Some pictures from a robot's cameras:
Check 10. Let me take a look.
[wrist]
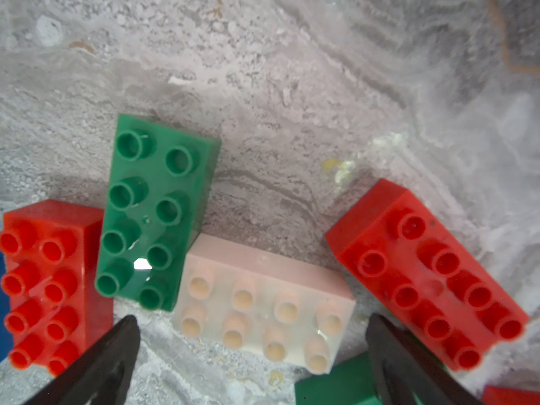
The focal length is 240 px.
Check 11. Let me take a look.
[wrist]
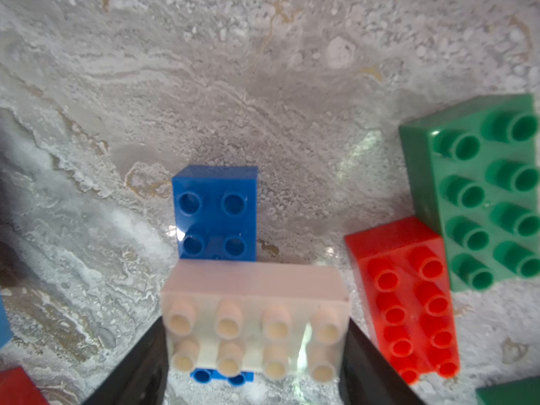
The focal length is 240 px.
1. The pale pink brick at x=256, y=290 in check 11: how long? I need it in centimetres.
~6 cm
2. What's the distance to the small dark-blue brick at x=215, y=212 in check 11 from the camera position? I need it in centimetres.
~9 cm
